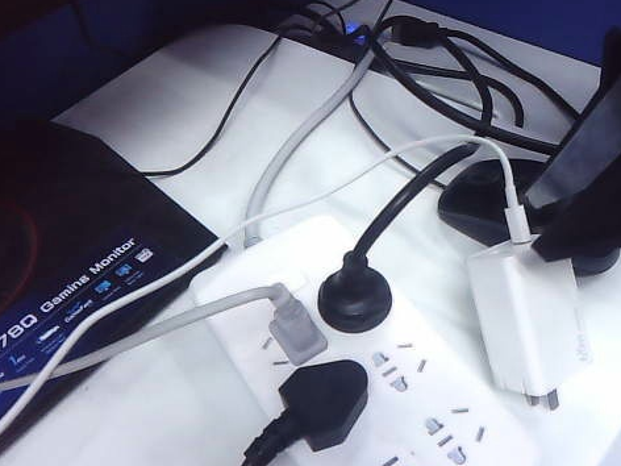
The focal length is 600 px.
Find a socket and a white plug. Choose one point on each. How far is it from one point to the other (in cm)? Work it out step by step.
Socket: at (433, 454), depth: about 26.0 cm
White plug: at (524, 294), depth: about 28.6 cm
Offset across the image: about 8.3 cm
Depth offset = 28.6 - 26.0 = 2.6 cm
Straight-line distance = sqrt(offset across the image^2 + depth offset^2) = sqrt(8.3^2 + 2.6^2) = 8.7 cm
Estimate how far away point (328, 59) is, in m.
0.500
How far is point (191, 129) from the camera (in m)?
0.452
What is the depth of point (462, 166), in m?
0.414
